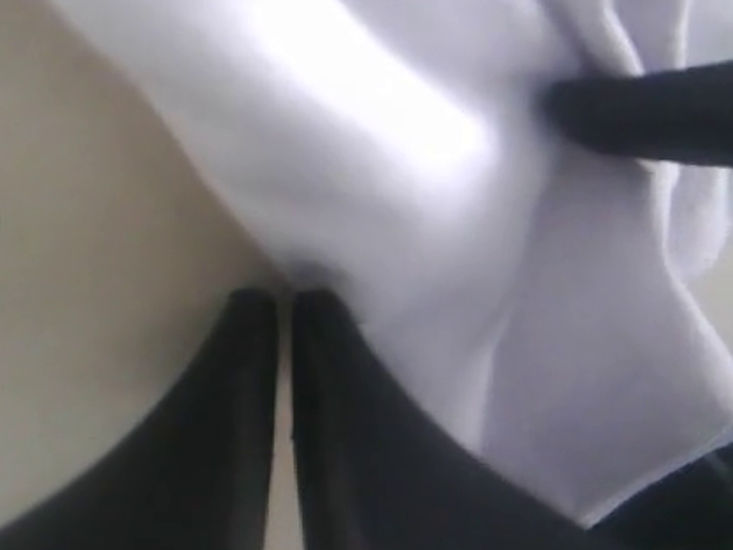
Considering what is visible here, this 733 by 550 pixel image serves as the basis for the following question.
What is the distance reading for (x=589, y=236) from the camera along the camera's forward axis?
0.165 m

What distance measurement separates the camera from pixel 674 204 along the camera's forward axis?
0.172m

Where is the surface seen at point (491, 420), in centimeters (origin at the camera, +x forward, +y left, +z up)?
(17.7, -2.4, -2.8)

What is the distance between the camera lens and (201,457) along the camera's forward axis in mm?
81

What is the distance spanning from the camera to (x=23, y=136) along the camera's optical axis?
0.090 m

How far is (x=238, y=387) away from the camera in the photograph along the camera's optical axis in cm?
9.8

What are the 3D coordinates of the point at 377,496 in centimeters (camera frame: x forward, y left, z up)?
(7.6, -0.1, -1.9)

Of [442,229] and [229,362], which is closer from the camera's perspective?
[229,362]

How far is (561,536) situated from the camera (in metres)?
0.072

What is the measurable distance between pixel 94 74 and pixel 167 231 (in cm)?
2.3

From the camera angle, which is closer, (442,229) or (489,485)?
(489,485)

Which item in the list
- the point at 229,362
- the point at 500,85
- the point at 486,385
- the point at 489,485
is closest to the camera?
the point at 489,485

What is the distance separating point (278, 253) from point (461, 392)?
0.060 metres

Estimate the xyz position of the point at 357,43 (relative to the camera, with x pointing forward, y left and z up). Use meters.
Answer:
(0.115, 0.001, 0.031)

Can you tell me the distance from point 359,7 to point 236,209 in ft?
0.104

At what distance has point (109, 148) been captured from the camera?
97 millimetres

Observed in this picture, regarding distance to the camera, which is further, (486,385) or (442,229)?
(486,385)

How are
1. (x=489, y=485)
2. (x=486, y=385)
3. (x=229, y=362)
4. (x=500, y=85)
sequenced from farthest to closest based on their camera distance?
(x=486, y=385), (x=500, y=85), (x=229, y=362), (x=489, y=485)

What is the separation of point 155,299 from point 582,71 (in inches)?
3.15

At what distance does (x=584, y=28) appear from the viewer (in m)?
0.138

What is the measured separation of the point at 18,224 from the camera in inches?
3.73

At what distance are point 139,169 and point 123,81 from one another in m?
0.011

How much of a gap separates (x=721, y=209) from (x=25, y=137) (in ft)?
0.460
